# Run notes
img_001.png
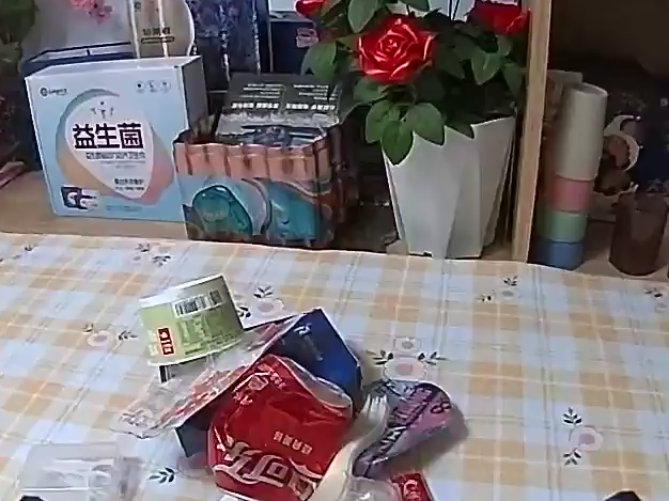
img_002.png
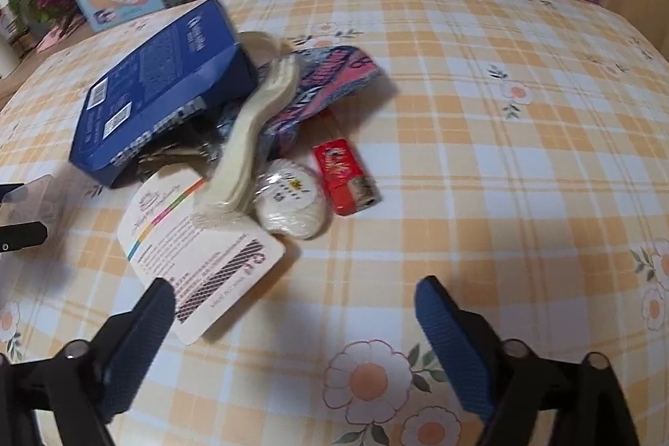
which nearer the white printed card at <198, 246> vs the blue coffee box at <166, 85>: The white printed card
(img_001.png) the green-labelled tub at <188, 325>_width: 7.4cm
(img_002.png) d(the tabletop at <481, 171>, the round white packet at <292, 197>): 11.3cm
